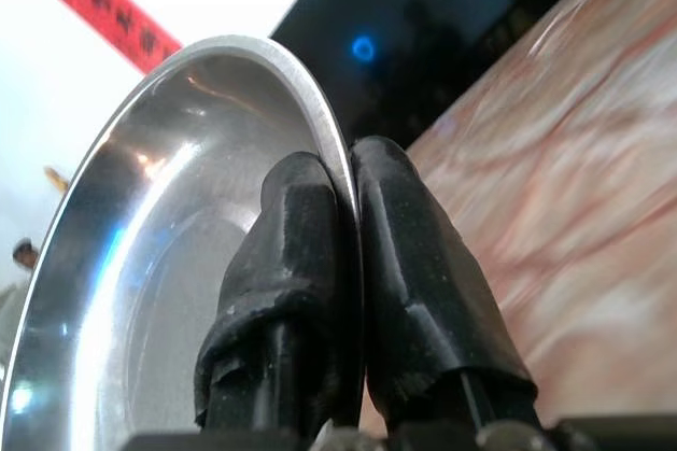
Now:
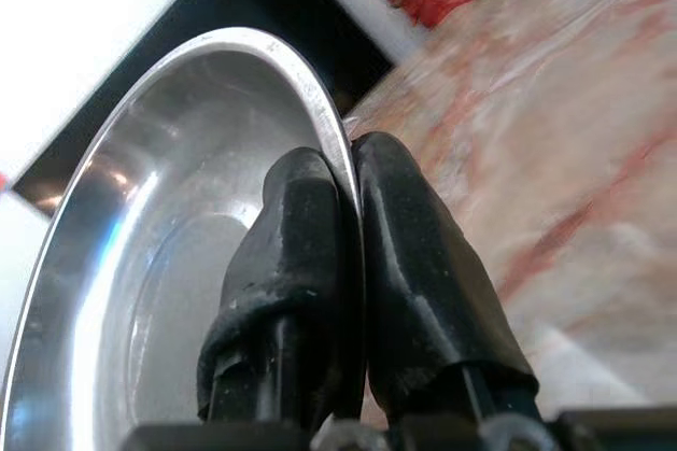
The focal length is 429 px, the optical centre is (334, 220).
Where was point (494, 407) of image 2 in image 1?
on the gripper
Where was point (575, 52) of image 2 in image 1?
out of view
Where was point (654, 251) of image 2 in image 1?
out of view
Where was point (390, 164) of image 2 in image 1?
on the gripper
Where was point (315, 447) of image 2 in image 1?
on the gripper
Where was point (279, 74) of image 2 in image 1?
on the gripper
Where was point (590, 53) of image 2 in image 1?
out of view
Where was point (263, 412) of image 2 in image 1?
on the gripper
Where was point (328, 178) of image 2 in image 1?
on the gripper
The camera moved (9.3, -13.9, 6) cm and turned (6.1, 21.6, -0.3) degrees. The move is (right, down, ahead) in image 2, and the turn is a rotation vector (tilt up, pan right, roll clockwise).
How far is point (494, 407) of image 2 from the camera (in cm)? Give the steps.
In image 1: it moves with the camera, so can't triangulate
Estimated depth ≈ 6.4 cm
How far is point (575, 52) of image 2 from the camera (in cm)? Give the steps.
In image 1: out of view, so can't triangulate
Estimated depth ≈ 36.3 cm
